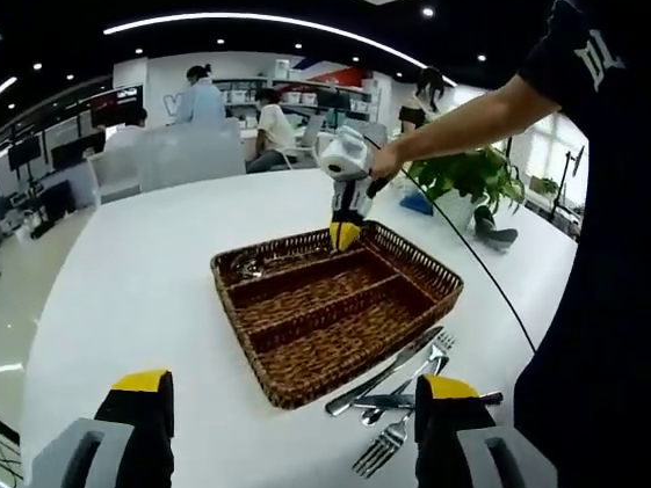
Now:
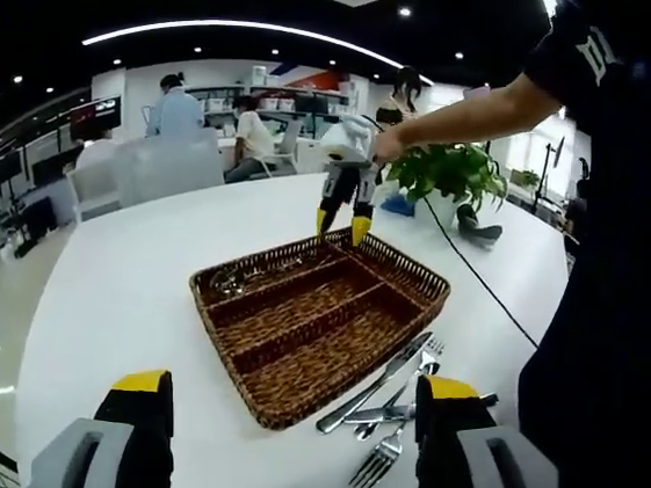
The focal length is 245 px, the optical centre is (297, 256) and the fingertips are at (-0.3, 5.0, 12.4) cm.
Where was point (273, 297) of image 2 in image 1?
[291, 281]
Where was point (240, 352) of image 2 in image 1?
[257, 331]
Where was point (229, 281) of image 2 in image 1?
[249, 264]
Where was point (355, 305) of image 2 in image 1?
[371, 294]
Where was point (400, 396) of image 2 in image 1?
[408, 385]
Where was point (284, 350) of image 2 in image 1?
[300, 333]
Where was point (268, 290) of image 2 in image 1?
[287, 274]
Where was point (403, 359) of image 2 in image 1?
[414, 350]
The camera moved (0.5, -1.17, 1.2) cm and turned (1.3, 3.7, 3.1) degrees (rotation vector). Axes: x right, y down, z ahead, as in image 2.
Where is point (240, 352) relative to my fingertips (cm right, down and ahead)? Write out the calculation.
In image 1: (257, 331)
Lens distortion: too large to triangulate
Depth by eye ≈ 24.9 cm
Right of the camera ≈ -6.2 cm
Down from the camera ≈ 10.6 cm
Offset = (right, down, depth) - fingertips = (-6.2, 10.6, 24.9) - (-0.3, 5.0, 12.4) = (-5.9, 5.6, 12.5) cm
Would the fingertips close on that exact spot? no
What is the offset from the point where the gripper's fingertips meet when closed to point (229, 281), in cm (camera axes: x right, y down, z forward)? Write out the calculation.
In image 1: (249, 264)
Lens distortion: small
Corrected for the turn = (249, 264) rotated by (-1.3, -3.7, -3.1) degrees = (233, 273)
Parallax in y = 273 - 281 = -8 px, too small to triangulate
Depth by eye ≈ 36.4 cm
Right of the camera ≈ -10.4 cm
Down from the camera ≈ 3.8 cm
Offset = (right, down, depth) - fingertips = (-10.4, 3.8, 36.4) - (-0.3, 5.0, 12.4) = (-10.1, -1.2, 24.0) cm
Would the fingertips close on that exact spot? no
